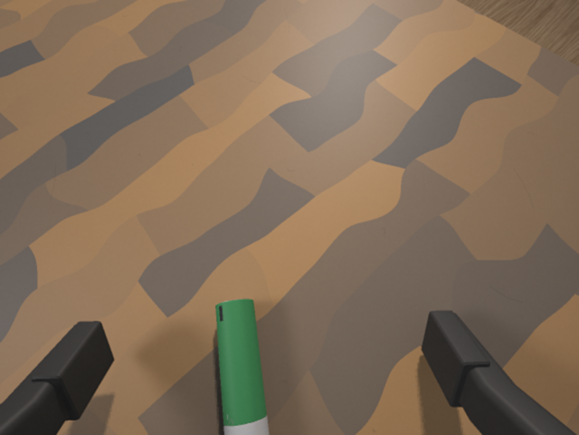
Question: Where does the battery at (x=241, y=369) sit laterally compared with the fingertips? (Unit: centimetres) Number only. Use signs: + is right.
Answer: -0.9

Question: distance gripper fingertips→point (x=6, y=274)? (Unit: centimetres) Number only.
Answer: 12.0

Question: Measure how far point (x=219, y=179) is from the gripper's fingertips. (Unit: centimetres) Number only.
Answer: 7.4

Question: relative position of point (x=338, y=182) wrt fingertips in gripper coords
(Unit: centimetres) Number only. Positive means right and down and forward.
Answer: (3.1, -3.8, 5.3)

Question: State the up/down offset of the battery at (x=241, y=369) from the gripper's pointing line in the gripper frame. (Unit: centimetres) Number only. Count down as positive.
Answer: 0.6

